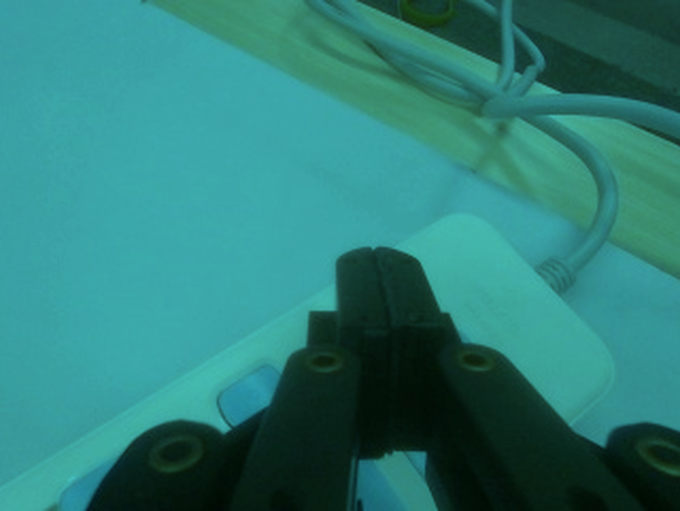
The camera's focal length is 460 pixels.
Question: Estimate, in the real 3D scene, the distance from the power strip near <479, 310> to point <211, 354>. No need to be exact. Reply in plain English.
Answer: My estimate is 9 cm.

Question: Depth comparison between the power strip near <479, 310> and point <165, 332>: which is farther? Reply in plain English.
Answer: My answer is point <165, 332>.

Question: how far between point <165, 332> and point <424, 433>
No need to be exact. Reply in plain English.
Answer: Just about 11 cm.

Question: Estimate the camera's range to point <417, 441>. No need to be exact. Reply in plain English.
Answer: Close to 8 cm.

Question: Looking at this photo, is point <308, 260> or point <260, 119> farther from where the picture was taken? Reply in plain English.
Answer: The more distant is point <260, 119>.

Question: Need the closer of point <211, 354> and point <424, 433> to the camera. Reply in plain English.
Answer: Point <424, 433>.

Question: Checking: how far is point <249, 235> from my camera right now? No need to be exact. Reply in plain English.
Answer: 18 cm, roughly.

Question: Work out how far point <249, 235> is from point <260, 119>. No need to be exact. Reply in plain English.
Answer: Close to 6 cm.

